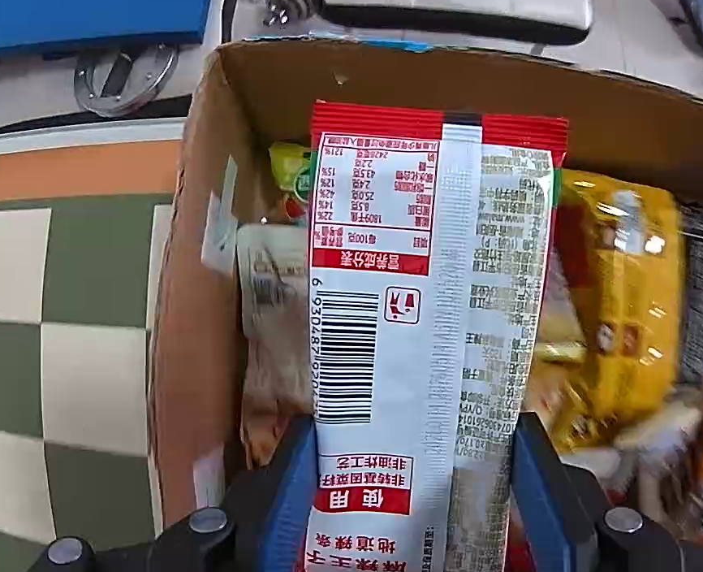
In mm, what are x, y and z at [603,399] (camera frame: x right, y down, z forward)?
(125, 57, 223)

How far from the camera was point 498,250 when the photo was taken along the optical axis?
0.10 meters

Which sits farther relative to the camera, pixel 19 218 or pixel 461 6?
pixel 461 6

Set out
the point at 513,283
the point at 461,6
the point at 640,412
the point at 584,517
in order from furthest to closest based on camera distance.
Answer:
the point at 461,6, the point at 640,412, the point at 513,283, the point at 584,517

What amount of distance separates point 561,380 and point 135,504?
24.7 cm

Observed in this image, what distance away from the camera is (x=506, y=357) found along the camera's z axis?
9.8cm

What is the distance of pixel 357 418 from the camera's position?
103 millimetres

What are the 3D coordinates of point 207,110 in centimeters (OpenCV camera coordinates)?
(-5.5, -6.5, 17.5)

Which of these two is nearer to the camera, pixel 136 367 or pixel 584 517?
pixel 584 517

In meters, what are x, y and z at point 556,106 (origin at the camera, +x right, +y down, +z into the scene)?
(0.088, -0.079, 0.196)

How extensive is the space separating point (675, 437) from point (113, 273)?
0.32 meters

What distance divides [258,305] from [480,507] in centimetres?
16.2

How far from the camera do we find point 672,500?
210mm

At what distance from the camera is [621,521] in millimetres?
67

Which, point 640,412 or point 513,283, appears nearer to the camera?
point 513,283

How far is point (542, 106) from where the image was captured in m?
0.20

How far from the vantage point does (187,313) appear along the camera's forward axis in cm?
18.1

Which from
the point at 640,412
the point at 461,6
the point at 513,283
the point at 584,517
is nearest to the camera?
the point at 584,517

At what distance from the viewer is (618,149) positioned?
0.22 meters

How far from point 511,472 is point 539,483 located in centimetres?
1.7

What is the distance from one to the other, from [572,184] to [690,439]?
0.15 meters

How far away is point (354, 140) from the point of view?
0.329ft

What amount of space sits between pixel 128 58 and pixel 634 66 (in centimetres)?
111.4
